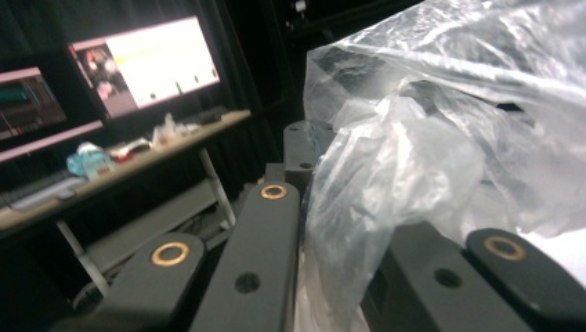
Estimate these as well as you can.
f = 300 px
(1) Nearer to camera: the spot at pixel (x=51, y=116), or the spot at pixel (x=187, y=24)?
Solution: spot at pixel (x=51, y=116)
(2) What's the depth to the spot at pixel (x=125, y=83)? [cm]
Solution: 141
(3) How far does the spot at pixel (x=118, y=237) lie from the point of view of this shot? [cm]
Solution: 148
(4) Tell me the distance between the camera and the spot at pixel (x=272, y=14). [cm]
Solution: 129
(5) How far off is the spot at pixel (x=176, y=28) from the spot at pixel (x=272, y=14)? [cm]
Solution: 54
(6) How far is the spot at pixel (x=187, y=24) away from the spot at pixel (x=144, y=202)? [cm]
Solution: 95
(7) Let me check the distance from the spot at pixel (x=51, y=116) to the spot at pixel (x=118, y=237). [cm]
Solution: 62
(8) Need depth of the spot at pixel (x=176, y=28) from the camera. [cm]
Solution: 149
